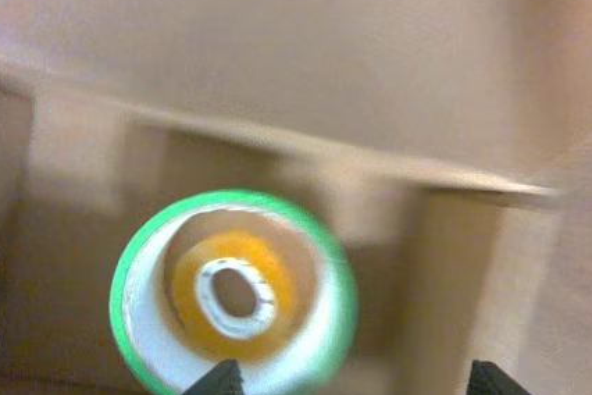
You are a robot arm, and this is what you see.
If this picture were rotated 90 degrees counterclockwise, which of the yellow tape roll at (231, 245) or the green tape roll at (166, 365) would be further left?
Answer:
The yellow tape roll.
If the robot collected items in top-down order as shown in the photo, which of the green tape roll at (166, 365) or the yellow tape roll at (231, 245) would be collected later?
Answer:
The green tape roll.
